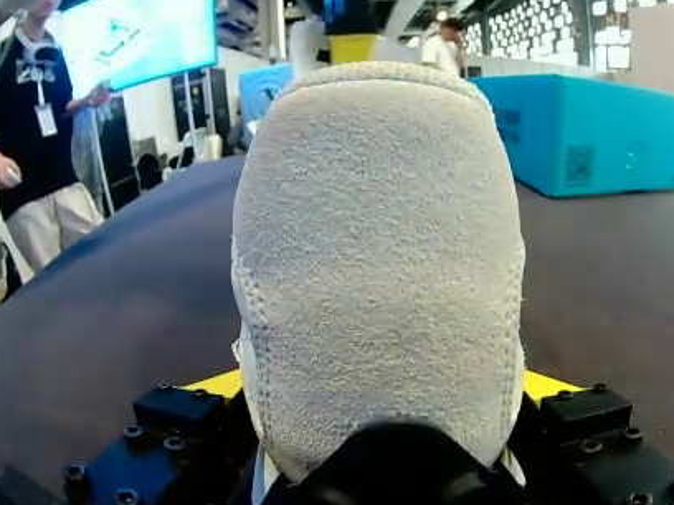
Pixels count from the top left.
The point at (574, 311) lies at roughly 0.17 meters from the camera.
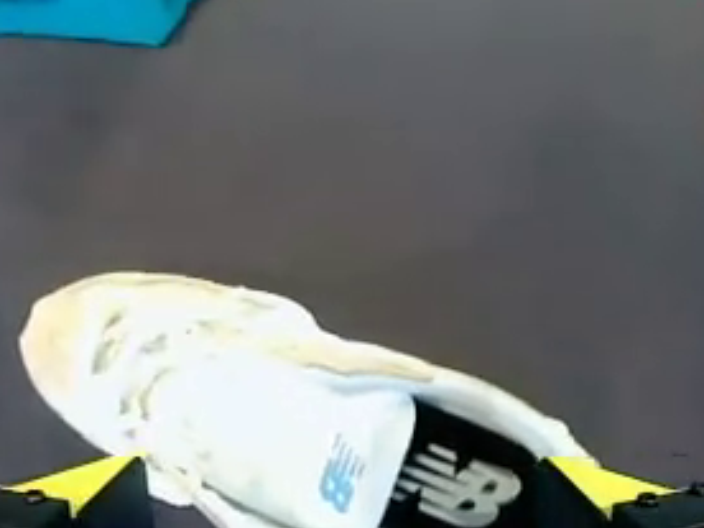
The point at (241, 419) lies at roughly 0.19 meters from the camera.
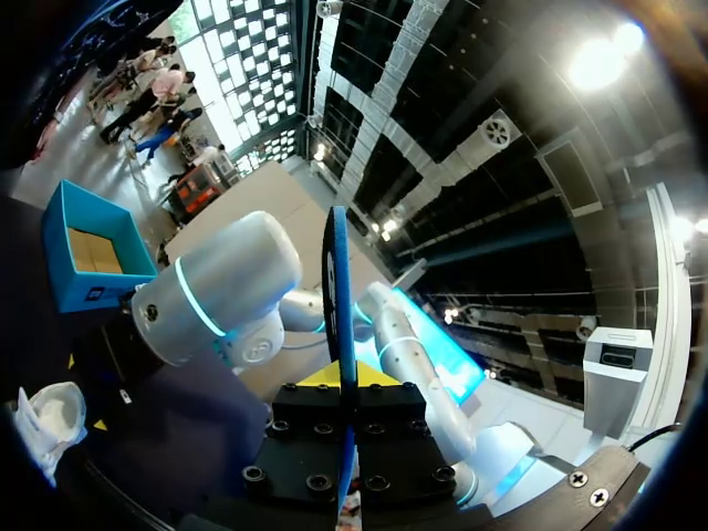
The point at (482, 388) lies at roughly 2.51 meters from the camera.
